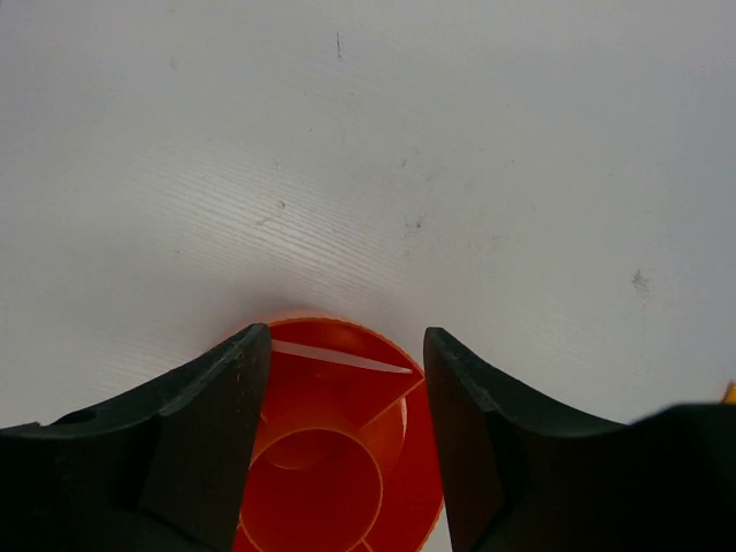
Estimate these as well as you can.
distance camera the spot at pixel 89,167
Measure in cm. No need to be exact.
Approximately 27 centimeters.
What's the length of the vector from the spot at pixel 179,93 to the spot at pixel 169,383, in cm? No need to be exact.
~25 centimeters
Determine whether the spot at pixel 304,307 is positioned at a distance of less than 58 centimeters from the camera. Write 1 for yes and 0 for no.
1
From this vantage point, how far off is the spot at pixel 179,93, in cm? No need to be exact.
It's about 28 centimeters away.
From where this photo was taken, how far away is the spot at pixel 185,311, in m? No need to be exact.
It's roughly 0.29 meters from the lens.
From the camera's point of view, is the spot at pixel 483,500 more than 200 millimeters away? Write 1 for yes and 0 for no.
0
